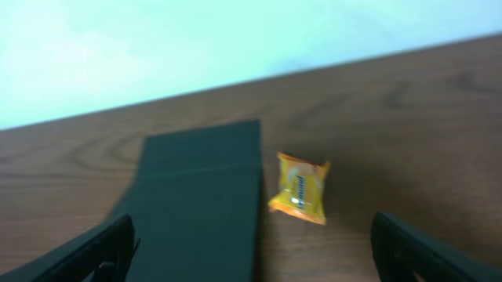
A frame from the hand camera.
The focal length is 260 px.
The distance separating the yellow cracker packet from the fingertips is 20.2 cm.
